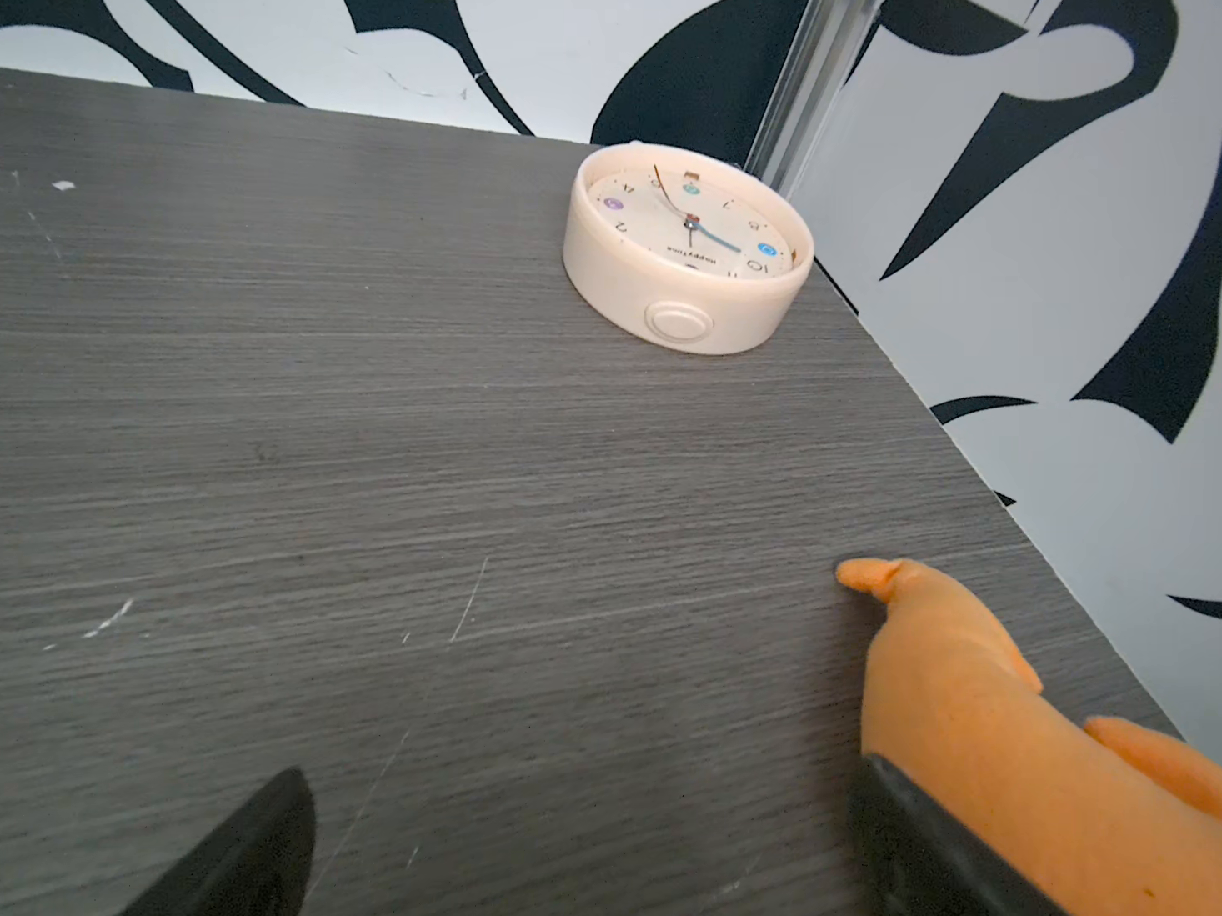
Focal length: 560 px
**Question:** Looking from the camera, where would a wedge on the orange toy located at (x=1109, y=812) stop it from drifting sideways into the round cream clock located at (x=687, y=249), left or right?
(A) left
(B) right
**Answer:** (A)

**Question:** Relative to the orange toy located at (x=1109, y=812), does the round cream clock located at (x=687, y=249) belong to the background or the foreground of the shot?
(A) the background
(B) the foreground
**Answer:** (A)

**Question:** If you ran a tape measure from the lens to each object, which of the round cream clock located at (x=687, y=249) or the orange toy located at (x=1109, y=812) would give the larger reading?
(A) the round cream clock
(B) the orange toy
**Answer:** (A)

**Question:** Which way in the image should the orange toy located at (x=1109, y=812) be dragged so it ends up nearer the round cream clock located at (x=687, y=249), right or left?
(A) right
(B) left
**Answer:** (B)

